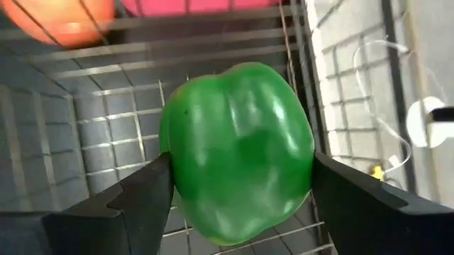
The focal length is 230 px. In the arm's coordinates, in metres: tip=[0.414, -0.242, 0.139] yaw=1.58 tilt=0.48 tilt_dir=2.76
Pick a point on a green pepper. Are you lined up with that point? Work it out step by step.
Green pepper: at (237, 148)
Going straight down, the gripper lands at: (248, 165)
Offset right in the picture ≈ -0.009 m
Offset up in the picture ≈ 0.008 m
Picture right, in the arm's axes = (cos(yaw), sin(yaw)) = (cos(1.58), sin(1.58)) = (-0.009, 1.000)
Picture up, in the arm's axes = (-sin(yaw), cos(yaw)) = (-1.000, -0.009)
Move = offset right · picture right + offset up · picture up = -0.009 · (-0.009, 1.000) + 0.008 · (-1.000, -0.009) = (-0.008, -0.009) m
New position = tip + move = (0.414, -0.242) + (-0.008, -0.009) = (0.406, -0.251) m
Distance to move = √((-0.008)² + (-0.009)²) = 0.012 m
Lined up (within 0.02 m)? 0.012 < 0.02, so yes
